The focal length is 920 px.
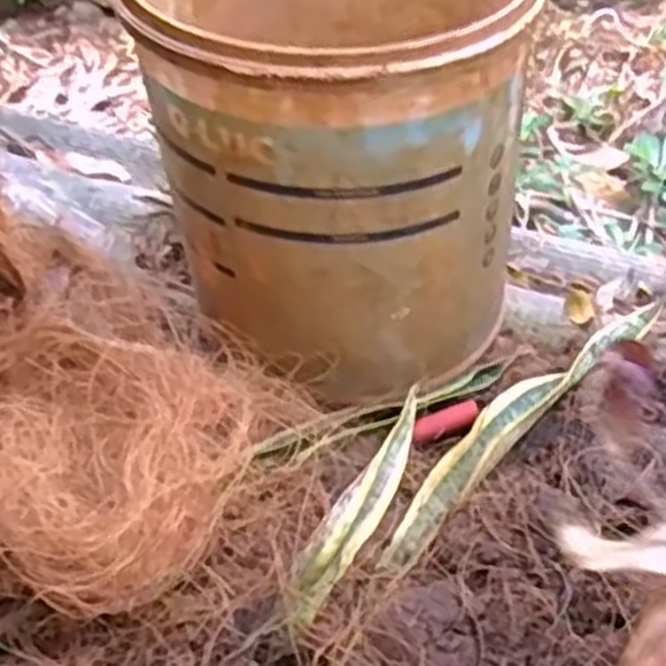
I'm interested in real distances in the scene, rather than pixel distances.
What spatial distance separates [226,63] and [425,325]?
0.507 ft

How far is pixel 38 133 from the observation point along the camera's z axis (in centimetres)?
70.9

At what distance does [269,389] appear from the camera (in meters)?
0.46

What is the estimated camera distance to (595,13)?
2317 millimetres

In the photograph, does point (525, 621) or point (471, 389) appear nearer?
point (525, 621)

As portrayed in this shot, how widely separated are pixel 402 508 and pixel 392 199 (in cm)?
14.1

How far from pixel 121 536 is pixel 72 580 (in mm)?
24

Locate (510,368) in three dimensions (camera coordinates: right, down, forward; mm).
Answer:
(97, 19, 498)

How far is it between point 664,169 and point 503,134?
1.50 m

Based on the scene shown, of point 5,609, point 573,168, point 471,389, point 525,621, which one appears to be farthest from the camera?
point 573,168

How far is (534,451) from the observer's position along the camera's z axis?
470mm

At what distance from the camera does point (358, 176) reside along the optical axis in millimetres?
398

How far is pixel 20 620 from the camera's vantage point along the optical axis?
1.344 feet

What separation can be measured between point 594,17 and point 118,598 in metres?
2.25

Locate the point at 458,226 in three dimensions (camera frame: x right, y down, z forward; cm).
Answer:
(5.9, -4.8, 43.2)

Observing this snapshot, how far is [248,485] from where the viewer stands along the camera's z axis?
1.408 ft

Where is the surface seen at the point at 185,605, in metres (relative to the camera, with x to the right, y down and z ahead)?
(-0.065, 0.120, 0.402)

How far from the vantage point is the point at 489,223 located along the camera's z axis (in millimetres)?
450

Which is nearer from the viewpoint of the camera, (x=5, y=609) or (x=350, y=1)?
(x=5, y=609)

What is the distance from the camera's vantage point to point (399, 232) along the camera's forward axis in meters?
0.42

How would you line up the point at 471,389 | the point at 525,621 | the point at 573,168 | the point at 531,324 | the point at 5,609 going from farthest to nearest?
the point at 573,168
the point at 531,324
the point at 471,389
the point at 5,609
the point at 525,621

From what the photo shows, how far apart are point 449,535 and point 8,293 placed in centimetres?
20.7
